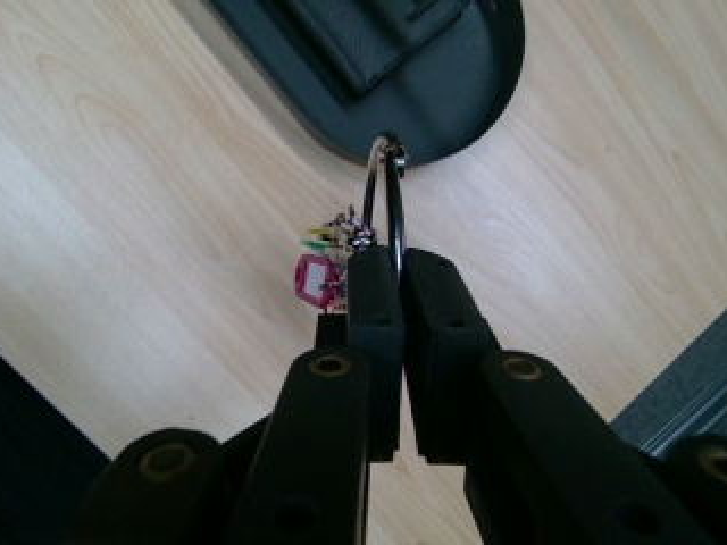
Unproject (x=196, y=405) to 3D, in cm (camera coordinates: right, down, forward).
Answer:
(-10.7, 8.5, 31.3)

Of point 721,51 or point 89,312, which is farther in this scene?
point 721,51

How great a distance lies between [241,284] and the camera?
31.2 centimetres

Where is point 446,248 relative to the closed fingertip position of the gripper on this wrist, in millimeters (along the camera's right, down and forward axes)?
(49, -23, 222)

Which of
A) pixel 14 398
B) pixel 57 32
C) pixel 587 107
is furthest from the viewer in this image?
pixel 587 107

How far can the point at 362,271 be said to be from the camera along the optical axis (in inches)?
4.06

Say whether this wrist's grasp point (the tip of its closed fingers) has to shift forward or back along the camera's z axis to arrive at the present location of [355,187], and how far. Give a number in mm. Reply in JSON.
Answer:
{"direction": "forward", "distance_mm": 208}

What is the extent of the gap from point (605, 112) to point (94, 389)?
0.386 m

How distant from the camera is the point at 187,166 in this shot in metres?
0.301

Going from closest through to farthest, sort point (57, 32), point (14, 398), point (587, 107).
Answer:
point (57, 32)
point (14, 398)
point (587, 107)

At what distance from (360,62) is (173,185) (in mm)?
135

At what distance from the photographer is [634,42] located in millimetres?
346

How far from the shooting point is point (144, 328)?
304 millimetres

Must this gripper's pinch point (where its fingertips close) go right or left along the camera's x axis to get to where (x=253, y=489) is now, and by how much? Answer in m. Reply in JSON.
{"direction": "left", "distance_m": 0.019}

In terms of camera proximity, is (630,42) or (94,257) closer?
(94,257)

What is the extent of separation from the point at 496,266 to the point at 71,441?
0.981 ft

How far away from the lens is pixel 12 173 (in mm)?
285

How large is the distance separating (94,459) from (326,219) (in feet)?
0.699

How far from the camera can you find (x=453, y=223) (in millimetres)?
334

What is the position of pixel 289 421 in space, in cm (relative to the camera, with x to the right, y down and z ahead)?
(-0.9, 1.9, 6.2)

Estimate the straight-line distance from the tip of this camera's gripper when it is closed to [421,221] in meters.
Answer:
0.223

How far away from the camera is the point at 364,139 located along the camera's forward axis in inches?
12.42

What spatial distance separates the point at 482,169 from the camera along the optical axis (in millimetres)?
334

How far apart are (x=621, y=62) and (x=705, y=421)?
1.172 metres

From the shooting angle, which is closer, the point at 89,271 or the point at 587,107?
the point at 89,271

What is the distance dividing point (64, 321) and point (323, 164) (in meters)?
0.186

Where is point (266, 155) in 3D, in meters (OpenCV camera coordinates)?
(-0.061, -0.073, 0.309)
